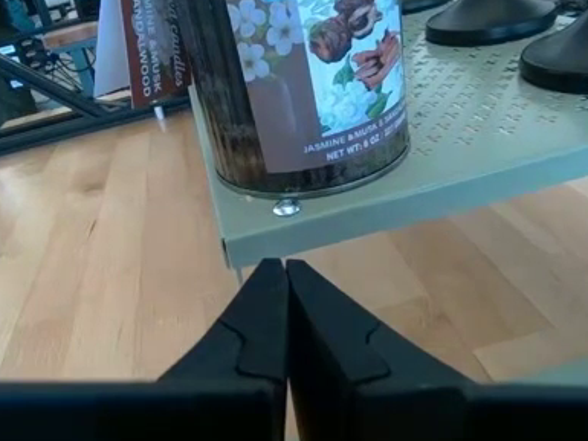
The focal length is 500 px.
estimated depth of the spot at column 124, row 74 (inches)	6.5
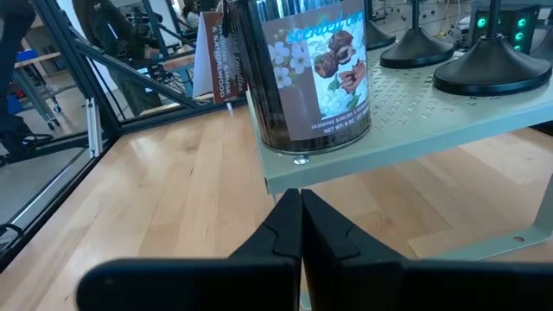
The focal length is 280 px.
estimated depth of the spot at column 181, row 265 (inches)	1.4
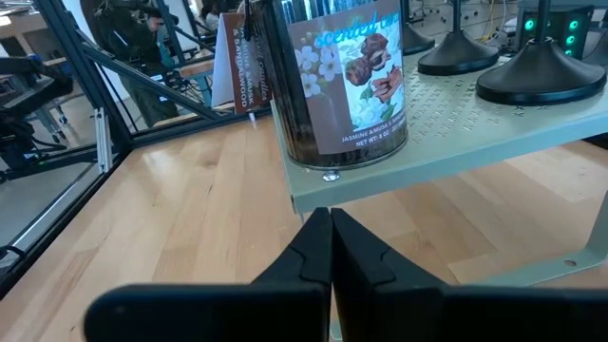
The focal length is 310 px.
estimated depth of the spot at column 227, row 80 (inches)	6.8
